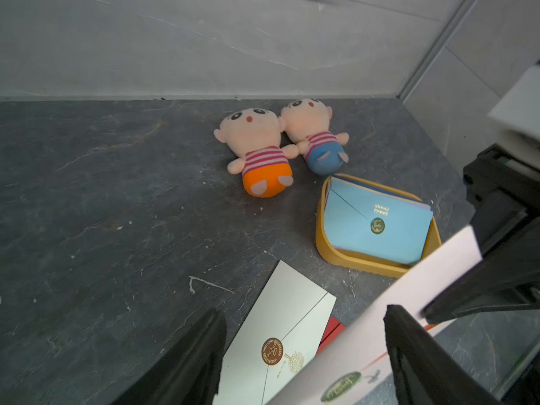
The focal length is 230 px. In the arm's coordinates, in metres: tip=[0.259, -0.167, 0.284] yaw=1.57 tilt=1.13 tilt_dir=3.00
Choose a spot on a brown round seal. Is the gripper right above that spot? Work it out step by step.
Brown round seal: pixel (272, 346)
Where the gripper would land: (245, 357)
Gap right in the image ≈ 0.036 m
Gap up in the image ≈ 0.012 m
Image right, in the arm's axes = (cos(yaw), sin(yaw)) = (cos(1.57), sin(1.57)) = (0.001, 1.000)
Image up, in the arm's axes = (-sin(yaw), cos(yaw)) = (-1.000, 0.001)
Move = gap right * image right + gap up * image up = 0.036 * (0.001, 1.000) + 0.012 * (-1.000, 0.001) = (-0.012, 0.036) m
New position = tip + move = (0.259, -0.167) + (-0.012, 0.036) = (0.247, -0.131) m
Length of the move = sqrt((-0.012)^2 + 0.036^2) = 0.038 m
Lined up (within 0.02 m)? 0.038 >= 0.02, so no
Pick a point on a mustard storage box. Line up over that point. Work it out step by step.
Mustard storage box: pixel (356, 260)
Where the gripper would land: (245, 357)
Gap right in the image ≈ 0.152 m
Gap up in the image ≈ 0.121 m
Image right, in the arm's axes = (cos(yaw), sin(yaw)) = (cos(1.57), sin(1.57)) = (0.001, 1.000)
Image up, in the arm's axes = (-sin(yaw), cos(yaw)) = (-1.000, 0.001)
Move = gap right * image right + gap up * image up = 0.152 * (0.001, 1.000) + 0.121 * (-1.000, 0.001) = (-0.121, 0.152) m
New position = tip + move = (0.259, -0.167) + (-0.121, 0.152) = (0.138, -0.015) m
Length of the move = sqrt((-0.121)^2 + 0.152^2) = 0.194 m
Lined up already (within 0.02 m)? 0.194 >= 0.02, so no
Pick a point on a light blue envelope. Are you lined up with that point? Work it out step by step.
Light blue envelope: pixel (376, 224)
Where the gripper would land: (245, 357)
Gap right in the image ≈ 0.208 m
Gap up in the image ≈ 0.196 m
Image right, in the arm's axes = (cos(yaw), sin(yaw)) = (cos(1.57), sin(1.57)) = (0.001, 1.000)
Image up, in the arm's axes = (-sin(yaw), cos(yaw)) = (-1.000, 0.001)
Move = gap right * image right + gap up * image up = 0.208 * (0.001, 1.000) + 0.196 * (-1.000, 0.001) = (-0.196, 0.208) m
New position = tip + move = (0.259, -0.167) + (-0.196, 0.208) = (0.063, 0.041) m
Length of the move = sqrt((-0.196)^2 + 0.208^2) = 0.286 m
Lined up (within 0.02 m)? 0.286 >= 0.02, so no
